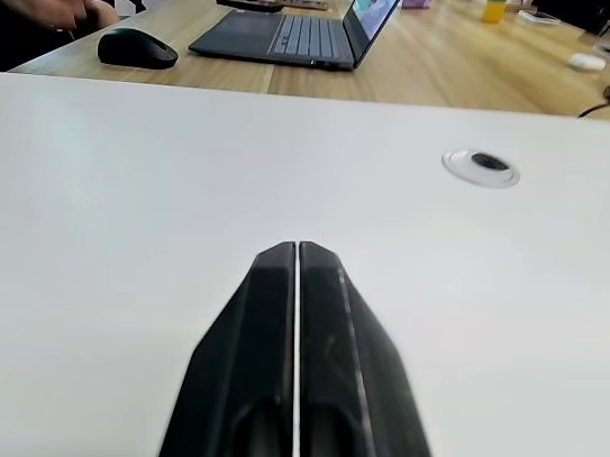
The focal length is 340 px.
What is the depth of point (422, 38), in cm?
61.3
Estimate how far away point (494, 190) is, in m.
0.249
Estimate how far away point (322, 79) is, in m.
0.426
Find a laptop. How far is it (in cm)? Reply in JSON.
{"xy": [294, 40], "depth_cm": 52.2}
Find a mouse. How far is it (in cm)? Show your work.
Position in the image: (133, 47)
Edges: (99, 44), (175, 52)
Span in pixels = √((175 − 99)² + (52 − 44)²) = 76 px
Physical span ≈ 8.8 cm
Depth = focal length × physical span / span in pixels = 340 × 8.8 / 76 = 39.4 cm
